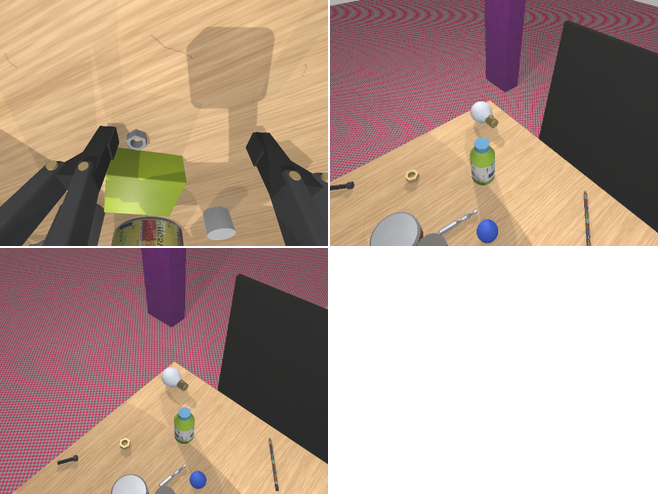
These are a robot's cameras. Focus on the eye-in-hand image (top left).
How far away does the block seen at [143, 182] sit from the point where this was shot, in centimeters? 11.5
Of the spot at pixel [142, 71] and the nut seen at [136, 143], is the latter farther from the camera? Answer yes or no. Yes.
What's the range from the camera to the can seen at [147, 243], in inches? 6.8
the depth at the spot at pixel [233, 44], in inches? 3.4
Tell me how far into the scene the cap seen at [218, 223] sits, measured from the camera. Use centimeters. 17.6
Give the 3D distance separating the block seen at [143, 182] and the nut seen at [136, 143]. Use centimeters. 2.7
